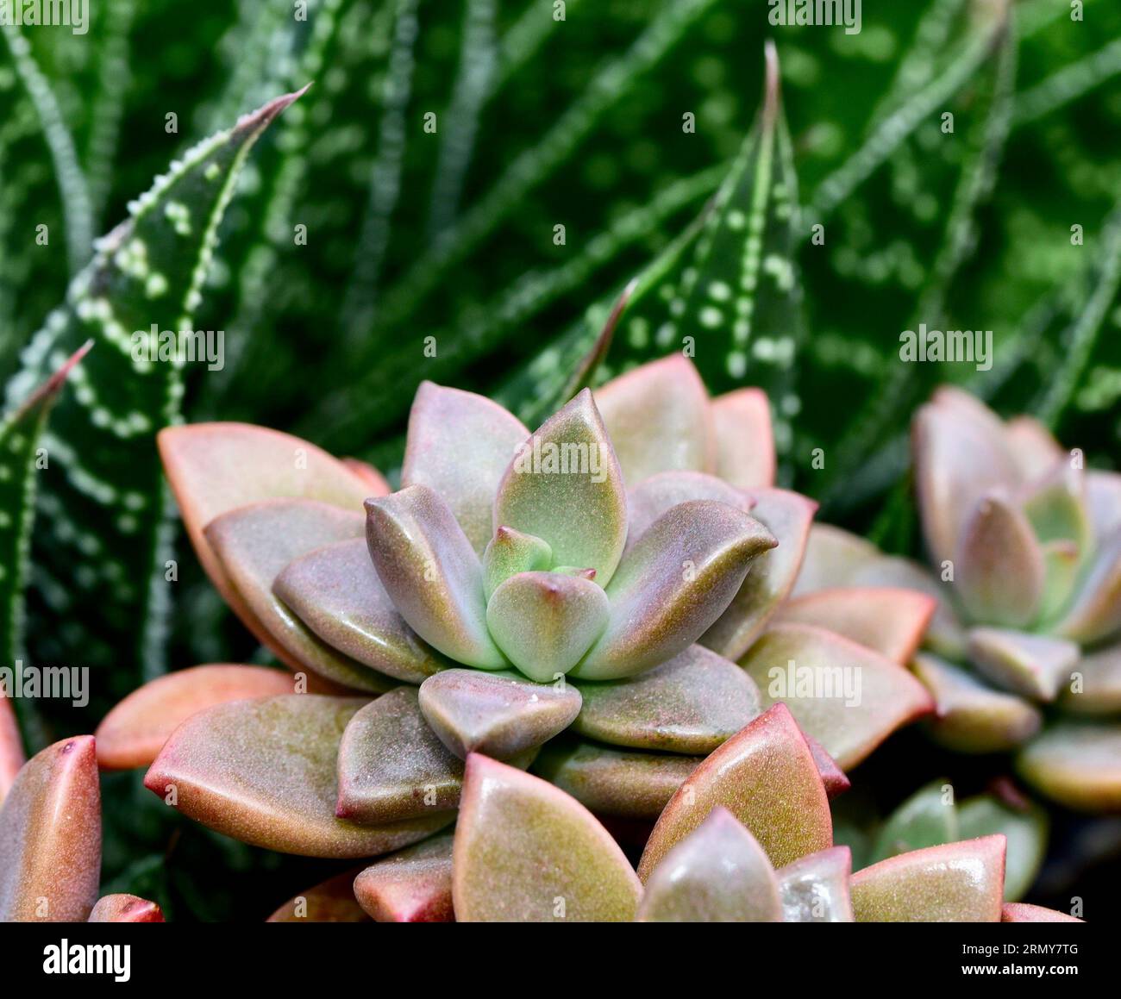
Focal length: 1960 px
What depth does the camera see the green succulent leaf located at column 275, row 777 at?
Approximately 18.6 cm

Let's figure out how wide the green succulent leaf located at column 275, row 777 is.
Approximately 1.5 cm

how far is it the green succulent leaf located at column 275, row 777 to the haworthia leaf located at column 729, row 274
Approximately 8.7 cm

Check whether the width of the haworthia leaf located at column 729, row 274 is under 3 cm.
Yes

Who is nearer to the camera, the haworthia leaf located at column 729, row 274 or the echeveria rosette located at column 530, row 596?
The echeveria rosette

